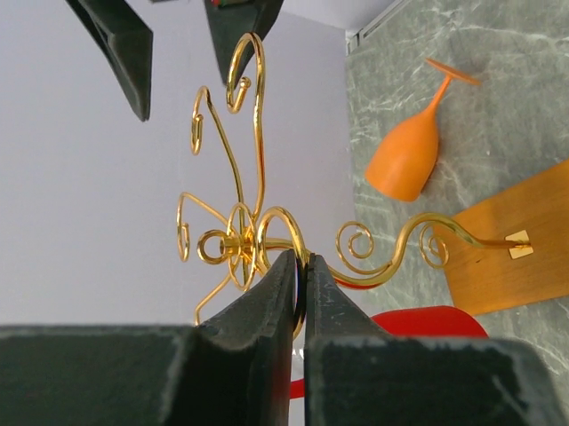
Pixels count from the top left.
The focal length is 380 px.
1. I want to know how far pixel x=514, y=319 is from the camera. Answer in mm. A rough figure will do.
400 mm
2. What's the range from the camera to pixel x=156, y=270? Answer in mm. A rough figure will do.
527 mm
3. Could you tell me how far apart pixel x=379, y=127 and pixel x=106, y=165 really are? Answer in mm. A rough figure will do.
405 mm
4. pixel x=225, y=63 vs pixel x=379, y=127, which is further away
Pixel x=379, y=127
